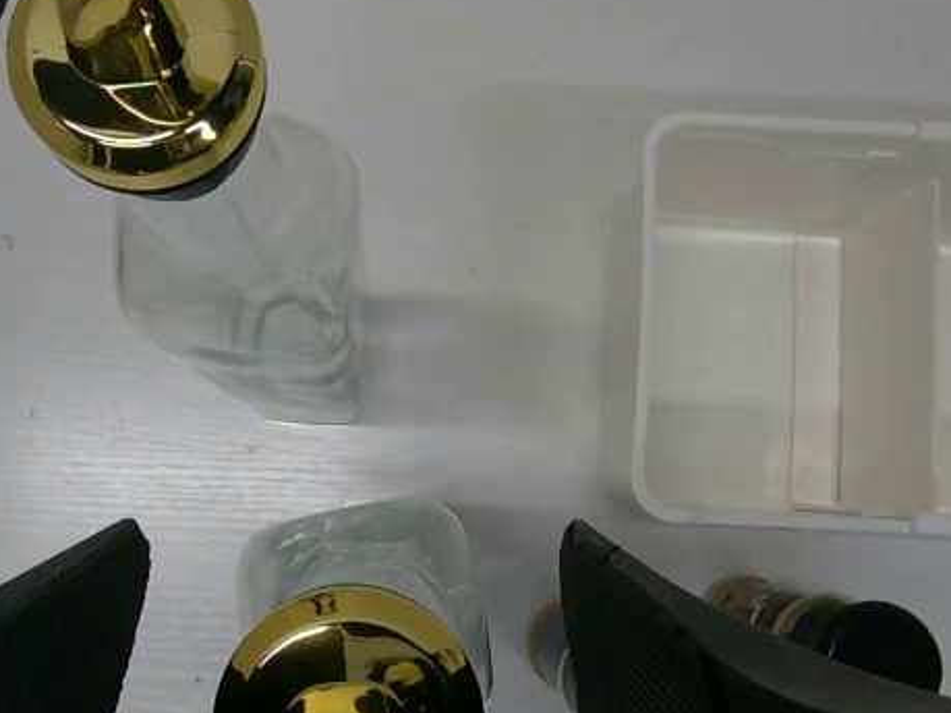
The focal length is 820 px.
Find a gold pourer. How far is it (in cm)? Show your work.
Pixel: (135, 38)
Edge pixels: (9, 67), (264, 67)
Size in pixels = 264 − 9 = 255 px
Real size ≈ 3.4 cm
Distance = focal length × real size / size in pixels = 820 × 3.4 / 255 = 10.9 cm
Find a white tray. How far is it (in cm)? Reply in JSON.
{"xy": [840, 297], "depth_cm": 36.8}
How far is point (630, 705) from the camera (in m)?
0.102
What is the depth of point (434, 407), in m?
0.367
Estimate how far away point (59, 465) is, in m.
0.365
